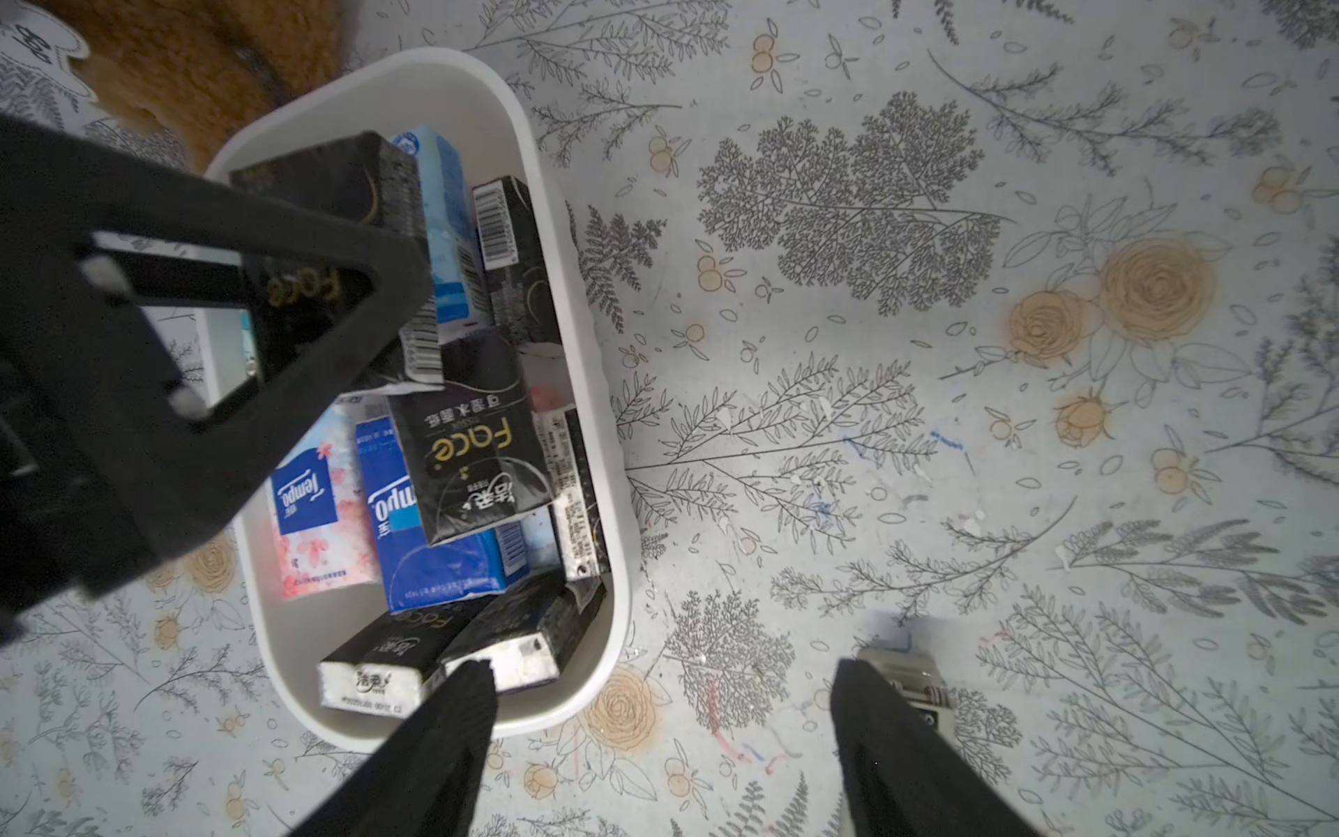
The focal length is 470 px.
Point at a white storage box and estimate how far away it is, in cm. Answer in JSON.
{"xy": [429, 85], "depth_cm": 18.1}
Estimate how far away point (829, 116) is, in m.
0.21
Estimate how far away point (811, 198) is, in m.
0.21
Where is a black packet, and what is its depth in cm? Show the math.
Location: (467, 437)
Endpoints: (443, 345), (494, 525)
Span in the image = √((494 − 443)² + (525 − 345)²) = 187 px
Actual span ≈ 6.2 cm
Depth = focal length × actual span ÷ span in the image = 470 × 6.2 ÷ 187 = 15.6 cm
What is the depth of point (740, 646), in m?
0.22
